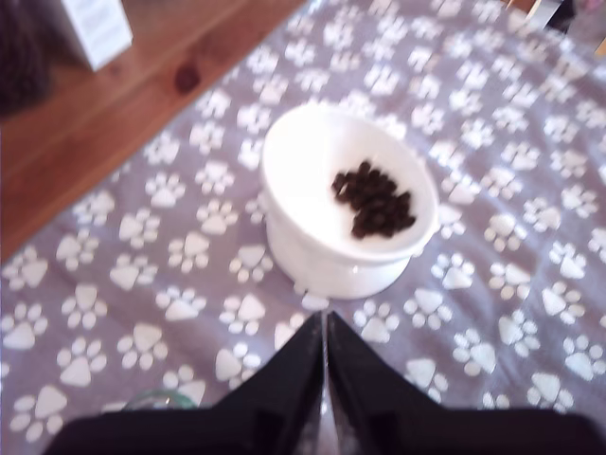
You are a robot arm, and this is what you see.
1. What's the camera depth reading for point (110, 245)?
(A) 0.321 meters (B) 0.622 meters (C) 0.085 meters (D) 0.165 meters
(A)
2. What's the distance from my viewpoint to point (77, 282)?
(A) 0.614 meters (B) 0.306 meters
(B)
3. What's the depth of point (161, 102) in this frame?
(A) 0.140 meters (B) 0.660 meters (C) 0.394 meters (D) 0.235 meters
(C)
